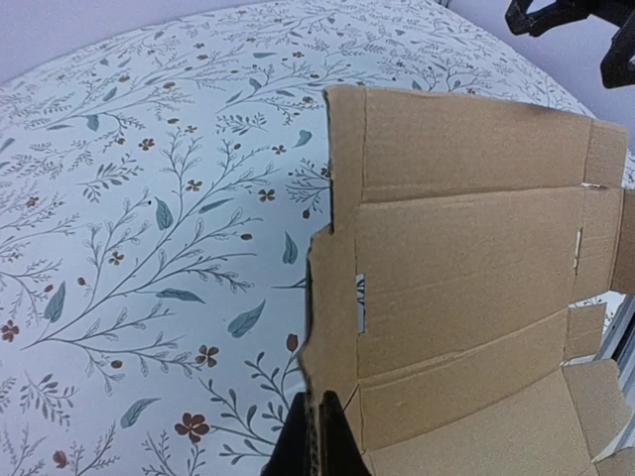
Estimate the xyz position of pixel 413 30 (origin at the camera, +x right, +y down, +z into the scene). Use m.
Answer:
(0.177, -0.362, 0.513)

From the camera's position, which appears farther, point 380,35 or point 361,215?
point 380,35

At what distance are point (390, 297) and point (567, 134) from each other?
0.459 feet

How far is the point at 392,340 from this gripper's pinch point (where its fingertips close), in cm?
7.2

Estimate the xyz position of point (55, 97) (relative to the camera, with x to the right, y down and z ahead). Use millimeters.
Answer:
(-340, -178, 330)

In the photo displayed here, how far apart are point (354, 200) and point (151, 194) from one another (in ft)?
0.648

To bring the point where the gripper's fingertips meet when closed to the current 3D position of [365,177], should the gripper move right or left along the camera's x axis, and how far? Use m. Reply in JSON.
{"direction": "right", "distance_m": 0.020}

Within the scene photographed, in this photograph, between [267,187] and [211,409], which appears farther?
[267,187]

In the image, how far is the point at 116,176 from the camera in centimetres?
26.6

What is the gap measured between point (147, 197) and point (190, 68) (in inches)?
8.31

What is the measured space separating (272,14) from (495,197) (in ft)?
1.689

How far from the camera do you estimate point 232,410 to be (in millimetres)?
178

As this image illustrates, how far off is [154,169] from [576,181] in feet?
1.064

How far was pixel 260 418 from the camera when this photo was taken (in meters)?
0.177

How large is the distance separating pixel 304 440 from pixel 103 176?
0.291 meters

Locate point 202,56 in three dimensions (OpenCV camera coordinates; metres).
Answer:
(-0.148, -0.235, 0.391)

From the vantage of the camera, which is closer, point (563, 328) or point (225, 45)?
point (563, 328)

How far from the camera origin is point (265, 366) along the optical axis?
0.642 feet

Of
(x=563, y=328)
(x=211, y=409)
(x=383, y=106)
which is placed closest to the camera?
(x=383, y=106)

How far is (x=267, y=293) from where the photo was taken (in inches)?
8.78

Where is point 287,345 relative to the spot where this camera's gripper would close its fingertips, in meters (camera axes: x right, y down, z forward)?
(-0.017, 0.018, 0.112)

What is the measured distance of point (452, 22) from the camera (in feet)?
1.926

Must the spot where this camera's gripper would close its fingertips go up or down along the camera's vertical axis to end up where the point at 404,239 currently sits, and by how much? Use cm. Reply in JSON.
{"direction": "up", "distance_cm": 5.0}

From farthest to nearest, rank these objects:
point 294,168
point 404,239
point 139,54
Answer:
point 139,54, point 294,168, point 404,239

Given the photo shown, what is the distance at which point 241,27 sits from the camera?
1.478 ft

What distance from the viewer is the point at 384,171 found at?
0.428 feet

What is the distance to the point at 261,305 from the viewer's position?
8.58 inches
